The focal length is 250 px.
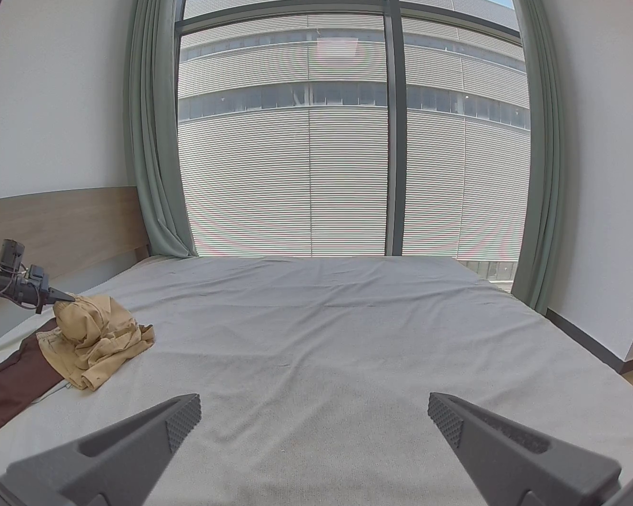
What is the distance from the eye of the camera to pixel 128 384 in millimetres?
410

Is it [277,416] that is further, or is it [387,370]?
[387,370]

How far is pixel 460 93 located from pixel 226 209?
1.649 metres

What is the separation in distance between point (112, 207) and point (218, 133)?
0.774 meters

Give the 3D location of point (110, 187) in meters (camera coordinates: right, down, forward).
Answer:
(-1.171, -0.393, 1.133)

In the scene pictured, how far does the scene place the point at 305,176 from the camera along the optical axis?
148.7 centimetres

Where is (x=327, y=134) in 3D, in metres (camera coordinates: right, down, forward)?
(0.067, -0.723, 1.440)

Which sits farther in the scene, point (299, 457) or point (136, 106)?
point (136, 106)

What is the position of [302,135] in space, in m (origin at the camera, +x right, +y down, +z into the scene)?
(-0.085, -0.715, 1.435)

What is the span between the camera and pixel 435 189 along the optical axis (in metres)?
1.388

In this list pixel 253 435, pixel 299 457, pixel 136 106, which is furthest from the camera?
pixel 136 106

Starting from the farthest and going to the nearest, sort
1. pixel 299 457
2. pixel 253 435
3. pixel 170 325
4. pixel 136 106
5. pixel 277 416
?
pixel 136 106 > pixel 170 325 > pixel 277 416 > pixel 253 435 > pixel 299 457

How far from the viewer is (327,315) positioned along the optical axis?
0.730 meters

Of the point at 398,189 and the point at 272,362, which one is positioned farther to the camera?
the point at 398,189

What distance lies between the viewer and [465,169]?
135.1 centimetres

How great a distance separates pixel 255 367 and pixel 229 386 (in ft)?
0.237

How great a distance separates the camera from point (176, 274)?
44.14 inches

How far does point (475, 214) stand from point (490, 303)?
84.0 cm

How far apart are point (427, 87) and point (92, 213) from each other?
2005mm

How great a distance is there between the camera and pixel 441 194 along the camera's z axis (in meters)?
1.394

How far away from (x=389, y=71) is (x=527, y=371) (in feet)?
5.350

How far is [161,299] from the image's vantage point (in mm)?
827

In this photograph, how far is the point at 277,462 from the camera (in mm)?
281
